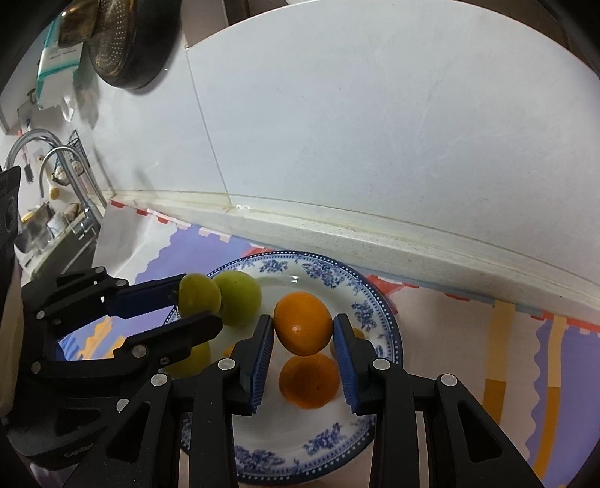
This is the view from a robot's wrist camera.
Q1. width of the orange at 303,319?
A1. 2.9 centimeters

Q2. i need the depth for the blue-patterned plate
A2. 12.1 centimeters

